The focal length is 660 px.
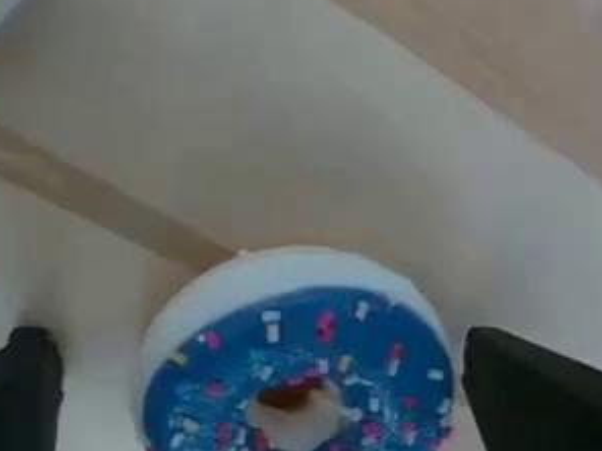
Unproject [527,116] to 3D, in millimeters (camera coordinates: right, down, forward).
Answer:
(31, -15, 100)

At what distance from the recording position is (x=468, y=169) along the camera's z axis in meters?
0.101

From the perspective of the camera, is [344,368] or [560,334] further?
[560,334]

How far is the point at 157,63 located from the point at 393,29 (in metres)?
0.031

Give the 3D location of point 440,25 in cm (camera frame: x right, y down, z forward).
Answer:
(1.8, -2.6, 9.0)

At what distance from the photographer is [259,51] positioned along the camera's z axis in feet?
0.284

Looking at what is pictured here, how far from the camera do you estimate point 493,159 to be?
0.333 feet

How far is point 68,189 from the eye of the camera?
0.089 meters

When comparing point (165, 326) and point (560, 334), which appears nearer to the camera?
point (165, 326)

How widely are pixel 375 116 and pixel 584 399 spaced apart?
0.145 feet

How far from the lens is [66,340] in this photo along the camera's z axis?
3.95 inches

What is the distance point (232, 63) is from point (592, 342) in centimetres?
8.1

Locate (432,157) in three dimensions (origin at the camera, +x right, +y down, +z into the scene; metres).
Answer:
(0.018, -0.010, 0.099)

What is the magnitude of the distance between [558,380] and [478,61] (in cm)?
4.3

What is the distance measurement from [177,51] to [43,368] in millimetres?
49

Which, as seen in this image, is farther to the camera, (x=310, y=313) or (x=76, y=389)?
(x=76, y=389)

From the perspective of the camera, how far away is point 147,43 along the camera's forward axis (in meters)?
0.083

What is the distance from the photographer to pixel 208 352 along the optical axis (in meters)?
0.081

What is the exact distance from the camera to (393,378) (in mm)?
88

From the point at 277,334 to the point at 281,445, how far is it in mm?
22

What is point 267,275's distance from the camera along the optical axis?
8.4cm
